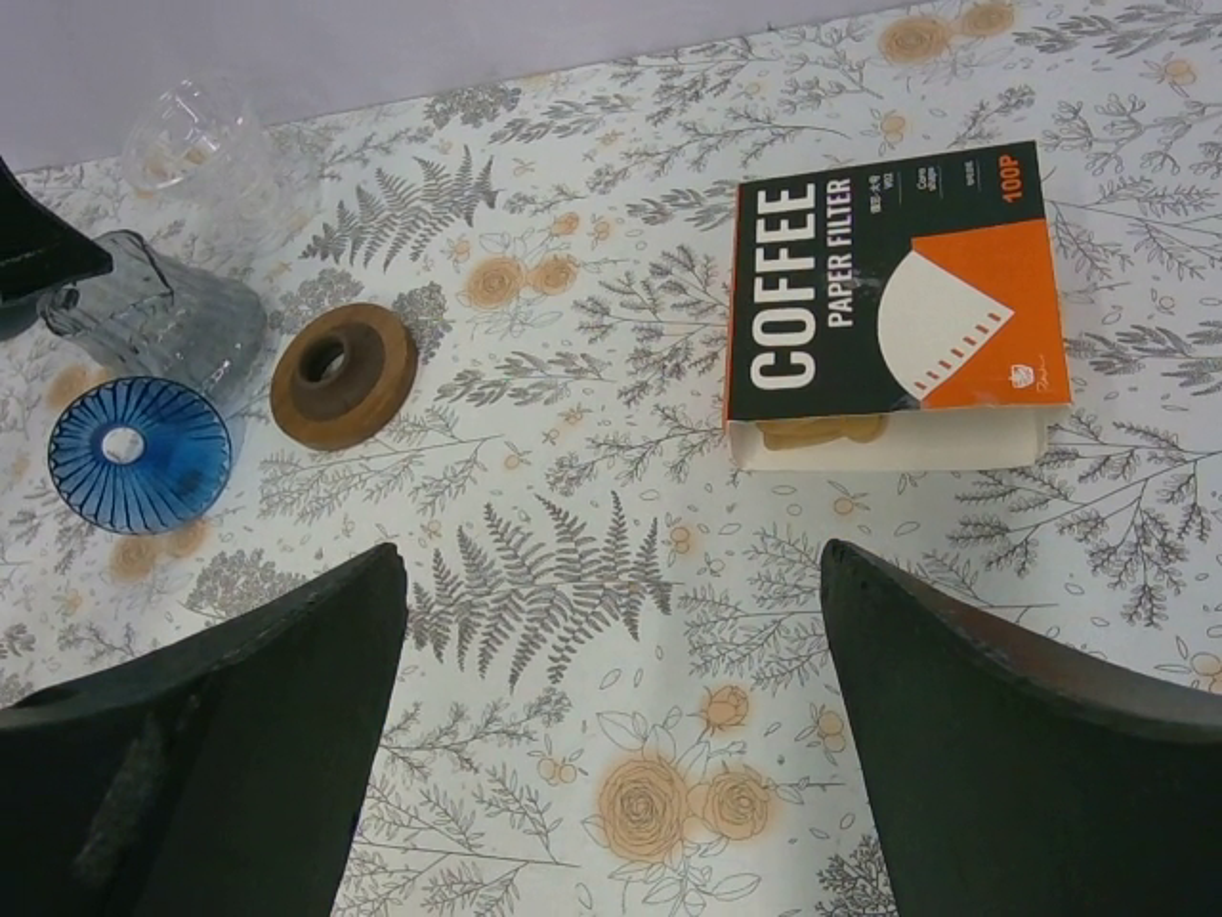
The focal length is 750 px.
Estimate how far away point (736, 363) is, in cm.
32.9
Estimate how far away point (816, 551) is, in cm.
34.5
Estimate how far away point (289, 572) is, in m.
0.43
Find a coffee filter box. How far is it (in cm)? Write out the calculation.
Pixel: (898, 344)
Endpoints: (730, 345), (1057, 299)
Span in the image = √((1057 - 730)² + (345 - 299)²) = 330 px
Actual span ≈ 13.1 cm
Distance from the camera = focal length × actual span / span in the image = 750 × 13.1 / 330 = 29.8 cm
